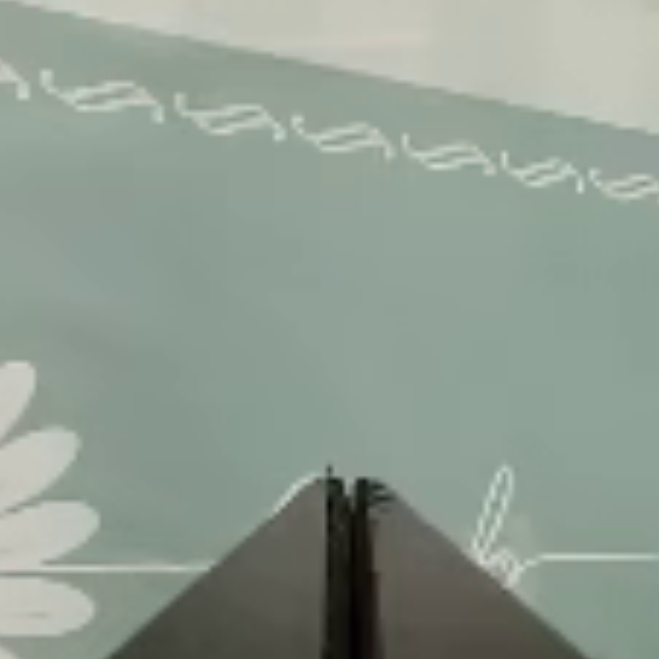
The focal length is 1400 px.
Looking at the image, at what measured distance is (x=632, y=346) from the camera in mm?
436

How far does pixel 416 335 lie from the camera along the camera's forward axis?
0.393m

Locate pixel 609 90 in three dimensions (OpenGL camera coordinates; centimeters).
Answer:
(8.7, 7.5, -43.5)

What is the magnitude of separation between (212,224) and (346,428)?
0.219 feet

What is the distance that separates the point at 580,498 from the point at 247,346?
0.399 ft

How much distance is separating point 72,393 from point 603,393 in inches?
6.74

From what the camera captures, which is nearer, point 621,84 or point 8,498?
point 8,498

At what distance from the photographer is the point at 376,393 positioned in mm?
385

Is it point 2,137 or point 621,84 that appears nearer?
point 2,137

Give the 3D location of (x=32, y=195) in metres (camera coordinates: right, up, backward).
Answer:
(-0.071, 0.032, -0.336)

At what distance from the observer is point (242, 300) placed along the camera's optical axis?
36.4 centimetres

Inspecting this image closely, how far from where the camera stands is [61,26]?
34.2 cm

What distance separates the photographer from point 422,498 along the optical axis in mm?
391

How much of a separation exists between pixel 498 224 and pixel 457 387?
0.050 m

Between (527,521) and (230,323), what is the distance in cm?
11.3

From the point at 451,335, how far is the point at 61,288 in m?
0.117

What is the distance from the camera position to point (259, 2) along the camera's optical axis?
371mm

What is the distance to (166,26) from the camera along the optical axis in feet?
1.170

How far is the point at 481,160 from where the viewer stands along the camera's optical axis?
40.8 centimetres

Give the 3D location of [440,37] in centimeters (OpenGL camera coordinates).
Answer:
(3.2, 8.4, -40.1)
